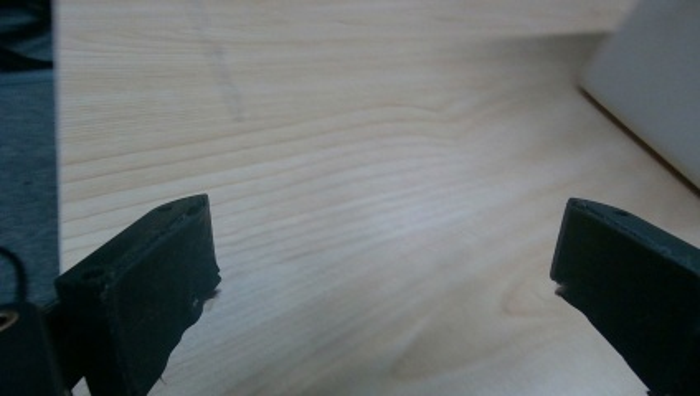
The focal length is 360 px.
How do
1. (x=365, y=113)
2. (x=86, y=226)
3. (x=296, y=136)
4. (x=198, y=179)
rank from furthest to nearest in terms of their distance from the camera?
(x=365, y=113)
(x=296, y=136)
(x=198, y=179)
(x=86, y=226)

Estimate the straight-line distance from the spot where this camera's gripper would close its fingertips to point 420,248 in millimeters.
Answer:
55

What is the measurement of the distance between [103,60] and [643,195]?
325mm

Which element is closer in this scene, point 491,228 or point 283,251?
point 283,251

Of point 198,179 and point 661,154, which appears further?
point 661,154

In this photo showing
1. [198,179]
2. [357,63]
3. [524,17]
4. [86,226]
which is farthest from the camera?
[524,17]

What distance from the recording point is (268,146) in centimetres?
18.4

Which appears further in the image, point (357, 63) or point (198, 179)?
point (357, 63)

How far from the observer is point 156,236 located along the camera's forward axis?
0.069 m

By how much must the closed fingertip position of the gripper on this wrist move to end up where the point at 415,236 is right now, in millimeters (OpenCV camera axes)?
(20, 10, 52)

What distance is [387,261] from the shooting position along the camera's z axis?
15.4cm

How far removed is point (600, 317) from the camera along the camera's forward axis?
7.9 centimetres

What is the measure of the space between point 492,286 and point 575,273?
7.4cm

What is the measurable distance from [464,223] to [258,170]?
0.104 meters

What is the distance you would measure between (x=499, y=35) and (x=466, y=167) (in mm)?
177

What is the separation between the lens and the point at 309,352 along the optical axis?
0.127 m

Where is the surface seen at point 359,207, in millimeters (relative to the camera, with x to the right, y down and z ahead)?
(4, 4, 170)

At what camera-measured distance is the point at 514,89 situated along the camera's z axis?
25.8 cm

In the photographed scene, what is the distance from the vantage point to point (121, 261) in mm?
61

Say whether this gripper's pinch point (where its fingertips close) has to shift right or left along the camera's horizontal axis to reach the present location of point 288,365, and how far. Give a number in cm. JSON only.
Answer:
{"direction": "left", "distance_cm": 3.1}

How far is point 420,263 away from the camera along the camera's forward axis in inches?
6.17

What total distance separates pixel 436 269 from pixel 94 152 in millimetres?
165

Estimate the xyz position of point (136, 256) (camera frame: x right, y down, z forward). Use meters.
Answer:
(-0.038, 0.010, 0.063)

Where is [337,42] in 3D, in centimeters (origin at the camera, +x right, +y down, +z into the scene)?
(-0.9, -11.2, 25.6)

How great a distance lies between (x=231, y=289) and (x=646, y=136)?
0.272 meters

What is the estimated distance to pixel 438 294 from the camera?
149 millimetres

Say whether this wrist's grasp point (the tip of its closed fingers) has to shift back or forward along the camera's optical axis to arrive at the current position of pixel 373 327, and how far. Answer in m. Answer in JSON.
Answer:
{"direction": "forward", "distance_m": 0.023}
